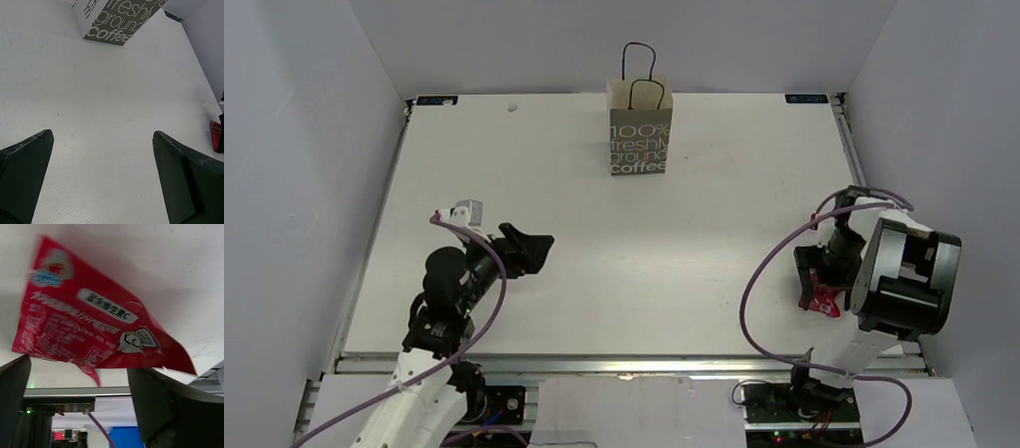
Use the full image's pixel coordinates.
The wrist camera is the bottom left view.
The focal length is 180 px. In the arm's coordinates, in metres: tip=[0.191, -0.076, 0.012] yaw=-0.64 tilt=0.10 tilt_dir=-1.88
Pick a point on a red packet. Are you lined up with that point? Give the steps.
Red packet: pixel (85, 329)
Where the gripper would land: (78, 355)
Error right in the image ≈ 0.005 m
Error up in the image ≈ 0.056 m
Image right, in the arm's axes = (cos(yaw), sin(yaw)) = (cos(-0.64), sin(-0.64)) = (0.802, -0.597)
Image up, in the arm's axes = (-sin(yaw), cos(yaw)) = (0.597, 0.802)
Move = error right × image right + error up × image up = 0.005 × (0.802, -0.597) + 0.056 × (0.597, 0.802) = (0.037, 0.042) m
Goal = tip + move = (0.191, -0.076) + (0.037, 0.042) = (0.228, -0.034) m
Distance to move = √(0.037² + 0.042²) = 0.056 m
Lined up (within 0.02 m)? 0.056 ≥ 0.02, so no
